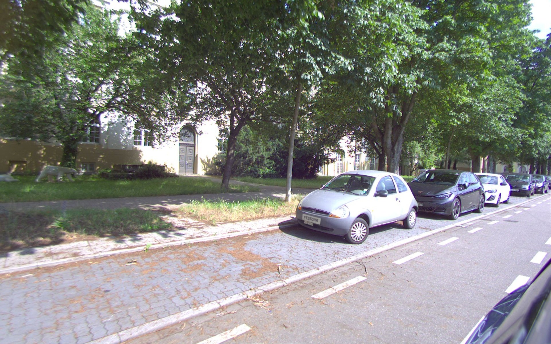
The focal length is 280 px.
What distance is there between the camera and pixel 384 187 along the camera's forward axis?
273 inches

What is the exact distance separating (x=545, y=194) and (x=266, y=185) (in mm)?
19860

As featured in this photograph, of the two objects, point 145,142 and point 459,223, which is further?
point 145,142

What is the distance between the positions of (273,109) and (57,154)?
1666 cm

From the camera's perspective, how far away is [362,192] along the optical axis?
6.15 meters

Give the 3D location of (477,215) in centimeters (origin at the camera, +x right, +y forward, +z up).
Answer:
(711, 985, -155)

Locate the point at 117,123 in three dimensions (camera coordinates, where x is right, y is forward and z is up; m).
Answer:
(-12.47, 22.98, 3.50)

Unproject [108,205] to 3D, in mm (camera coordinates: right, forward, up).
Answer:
(-4693, 8190, -1007)

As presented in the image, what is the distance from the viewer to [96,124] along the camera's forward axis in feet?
73.5

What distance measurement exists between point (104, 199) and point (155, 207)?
6.59 ft

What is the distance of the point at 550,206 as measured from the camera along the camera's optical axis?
1307 centimetres

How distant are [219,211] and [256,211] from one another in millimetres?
1076

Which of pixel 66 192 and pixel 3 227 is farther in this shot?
pixel 66 192

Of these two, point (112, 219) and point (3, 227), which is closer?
point (3, 227)

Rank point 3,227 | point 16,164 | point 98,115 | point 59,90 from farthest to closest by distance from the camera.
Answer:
point 98,115
point 16,164
point 59,90
point 3,227

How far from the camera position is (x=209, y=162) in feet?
92.8

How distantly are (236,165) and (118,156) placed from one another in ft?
32.2

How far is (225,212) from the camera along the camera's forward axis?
7.51 meters

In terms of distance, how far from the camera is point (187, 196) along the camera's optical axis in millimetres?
10596

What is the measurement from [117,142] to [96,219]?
19.6 metres

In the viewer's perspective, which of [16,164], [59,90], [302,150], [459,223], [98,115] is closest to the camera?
[459,223]

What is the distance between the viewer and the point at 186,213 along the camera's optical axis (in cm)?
742

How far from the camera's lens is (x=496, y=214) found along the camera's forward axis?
406 inches
